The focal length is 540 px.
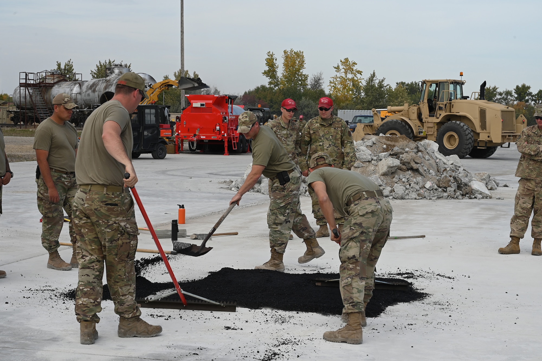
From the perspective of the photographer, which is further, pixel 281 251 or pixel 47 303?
pixel 281 251

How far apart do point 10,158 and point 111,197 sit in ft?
62.5

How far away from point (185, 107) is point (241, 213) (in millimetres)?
21894

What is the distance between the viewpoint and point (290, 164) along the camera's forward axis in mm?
6062

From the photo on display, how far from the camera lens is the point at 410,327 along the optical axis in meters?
4.39

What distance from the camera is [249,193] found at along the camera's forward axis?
13430 mm

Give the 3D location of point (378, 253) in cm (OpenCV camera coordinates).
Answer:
(87, 59, 440)

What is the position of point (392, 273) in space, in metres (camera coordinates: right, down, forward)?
(1.35, 1.03, 6.04)

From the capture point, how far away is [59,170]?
5.85 metres

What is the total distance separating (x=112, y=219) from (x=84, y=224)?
0.68 ft

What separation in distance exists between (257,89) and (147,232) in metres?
64.2

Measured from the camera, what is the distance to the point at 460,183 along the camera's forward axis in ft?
43.4

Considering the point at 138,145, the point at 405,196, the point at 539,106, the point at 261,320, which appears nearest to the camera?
the point at 261,320

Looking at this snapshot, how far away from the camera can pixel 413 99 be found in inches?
2778

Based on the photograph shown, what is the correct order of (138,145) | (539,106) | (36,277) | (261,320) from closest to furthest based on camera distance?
1. (261,320)
2. (36,277)
3. (539,106)
4. (138,145)

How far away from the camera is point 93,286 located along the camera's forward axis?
3.92 meters

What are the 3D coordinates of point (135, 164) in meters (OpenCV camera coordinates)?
(-5.20, -0.60, 20.84)

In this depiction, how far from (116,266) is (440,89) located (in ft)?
75.6

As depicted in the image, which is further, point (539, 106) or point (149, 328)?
point (539, 106)

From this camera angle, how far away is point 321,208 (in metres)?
4.14

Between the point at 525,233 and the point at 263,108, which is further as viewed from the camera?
the point at 263,108

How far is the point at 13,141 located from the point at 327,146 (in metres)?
27.7

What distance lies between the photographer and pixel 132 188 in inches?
153
